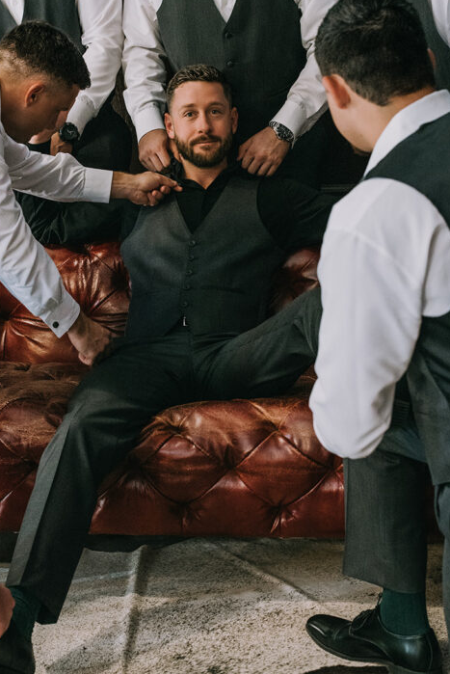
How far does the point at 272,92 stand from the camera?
117 inches

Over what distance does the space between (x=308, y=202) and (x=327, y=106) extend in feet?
1.35

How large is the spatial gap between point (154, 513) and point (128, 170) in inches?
59.8

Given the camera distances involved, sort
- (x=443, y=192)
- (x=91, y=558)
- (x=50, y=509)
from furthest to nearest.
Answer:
1. (x=91, y=558)
2. (x=50, y=509)
3. (x=443, y=192)

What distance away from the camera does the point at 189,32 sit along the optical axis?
2.94m

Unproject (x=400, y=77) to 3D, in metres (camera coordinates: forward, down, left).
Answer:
(1.49, -0.41, -0.28)

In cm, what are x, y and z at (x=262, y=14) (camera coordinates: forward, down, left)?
(291, -100, -12)

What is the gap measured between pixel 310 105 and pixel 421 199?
5.04ft

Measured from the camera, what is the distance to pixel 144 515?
7.07 ft

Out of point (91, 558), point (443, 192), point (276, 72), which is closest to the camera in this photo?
point (443, 192)

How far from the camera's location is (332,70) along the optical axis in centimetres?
152

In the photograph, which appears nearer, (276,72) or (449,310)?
(449,310)

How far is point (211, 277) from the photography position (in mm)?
2515

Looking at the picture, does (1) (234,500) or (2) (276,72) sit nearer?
(1) (234,500)

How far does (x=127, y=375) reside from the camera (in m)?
2.23

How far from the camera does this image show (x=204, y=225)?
2.56 metres

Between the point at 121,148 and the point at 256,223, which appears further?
the point at 121,148

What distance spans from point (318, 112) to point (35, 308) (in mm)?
1146

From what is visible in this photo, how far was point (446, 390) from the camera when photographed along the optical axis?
1485 millimetres

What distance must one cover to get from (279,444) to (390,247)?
83 cm

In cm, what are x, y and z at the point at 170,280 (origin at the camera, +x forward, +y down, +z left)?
(254, -15, 15)

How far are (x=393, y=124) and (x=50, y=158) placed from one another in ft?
4.40

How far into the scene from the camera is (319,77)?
2.83 meters
